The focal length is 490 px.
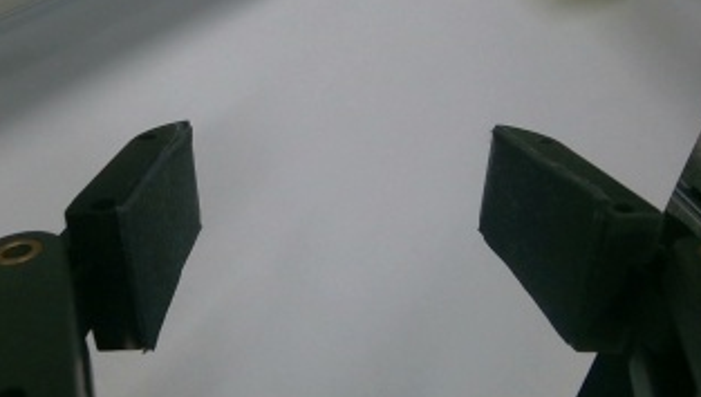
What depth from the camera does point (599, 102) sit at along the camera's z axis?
32.5 centimetres

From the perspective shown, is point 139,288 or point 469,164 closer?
point 139,288

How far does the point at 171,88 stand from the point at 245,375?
0.13 m

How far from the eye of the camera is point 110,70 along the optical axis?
204mm

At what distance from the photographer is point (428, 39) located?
28.9 cm

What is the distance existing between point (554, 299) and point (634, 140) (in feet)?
0.92

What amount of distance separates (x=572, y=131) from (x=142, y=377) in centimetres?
26.9

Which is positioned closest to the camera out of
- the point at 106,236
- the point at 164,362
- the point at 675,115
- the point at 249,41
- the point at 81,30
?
the point at 106,236

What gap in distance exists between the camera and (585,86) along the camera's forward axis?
0.33 m

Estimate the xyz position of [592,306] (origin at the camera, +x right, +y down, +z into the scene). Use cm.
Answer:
(3.9, 1.7, 8.3)

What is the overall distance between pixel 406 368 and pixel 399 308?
2.4cm

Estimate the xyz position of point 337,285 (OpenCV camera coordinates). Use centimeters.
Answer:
(-0.6, 3.7, 20.8)

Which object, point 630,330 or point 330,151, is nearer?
point 630,330

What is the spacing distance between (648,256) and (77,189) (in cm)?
18.3

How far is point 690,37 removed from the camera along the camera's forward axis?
1.309 feet

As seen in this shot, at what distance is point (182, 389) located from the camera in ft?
0.56

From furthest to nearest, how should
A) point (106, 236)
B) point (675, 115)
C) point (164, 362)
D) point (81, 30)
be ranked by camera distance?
point (675, 115)
point (81, 30)
point (164, 362)
point (106, 236)

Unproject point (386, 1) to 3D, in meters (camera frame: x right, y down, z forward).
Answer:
(0.021, -0.118, 0.288)

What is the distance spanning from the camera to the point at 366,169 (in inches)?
9.30

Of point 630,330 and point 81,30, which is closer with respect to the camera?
point 630,330

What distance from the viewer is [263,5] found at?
250 mm

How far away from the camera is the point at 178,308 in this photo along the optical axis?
0.588 feet

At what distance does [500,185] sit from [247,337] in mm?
121
